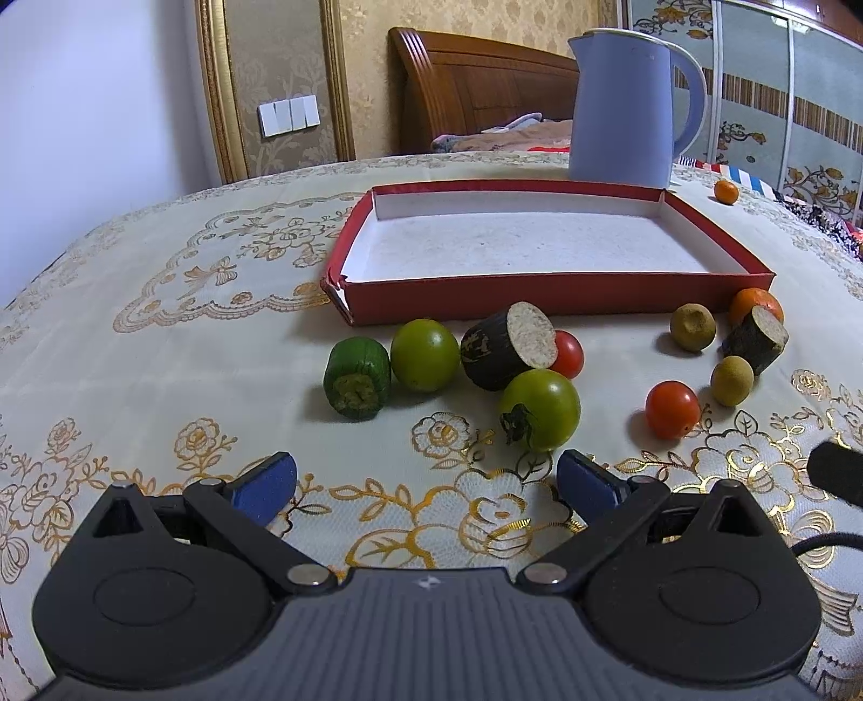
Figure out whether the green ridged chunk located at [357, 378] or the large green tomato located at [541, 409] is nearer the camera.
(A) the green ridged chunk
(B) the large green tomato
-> (B) the large green tomato
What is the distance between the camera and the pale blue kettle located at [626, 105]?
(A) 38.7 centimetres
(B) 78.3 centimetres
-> (A) 38.7 centimetres
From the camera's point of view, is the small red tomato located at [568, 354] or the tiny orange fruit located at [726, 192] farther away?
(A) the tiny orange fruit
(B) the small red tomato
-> (A) the tiny orange fruit
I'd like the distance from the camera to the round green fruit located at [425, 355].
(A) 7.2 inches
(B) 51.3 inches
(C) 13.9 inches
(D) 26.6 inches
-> (A) 7.2 inches
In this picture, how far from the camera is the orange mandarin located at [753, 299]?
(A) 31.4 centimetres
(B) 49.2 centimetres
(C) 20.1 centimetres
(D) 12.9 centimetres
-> (C) 20.1 centimetres
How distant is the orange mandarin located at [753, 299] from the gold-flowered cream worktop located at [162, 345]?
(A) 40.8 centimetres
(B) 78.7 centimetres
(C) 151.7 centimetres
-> (A) 40.8 centimetres
